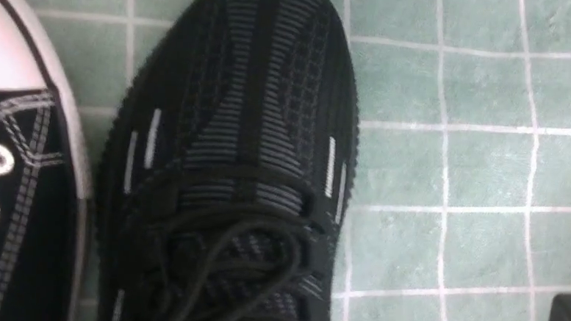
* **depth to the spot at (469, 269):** 0.321 meters
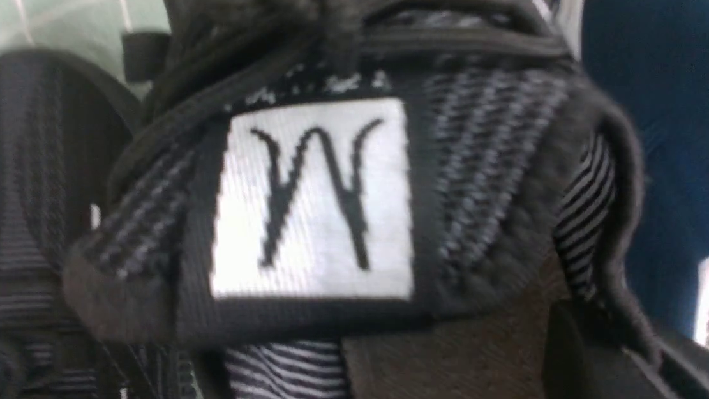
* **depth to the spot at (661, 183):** 0.179 meters
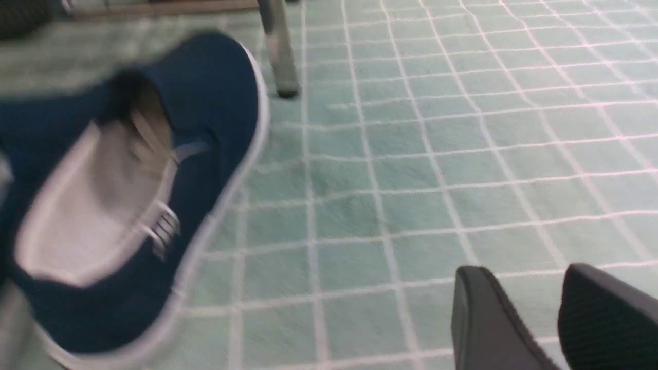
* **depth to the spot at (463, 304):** 0.097 meters
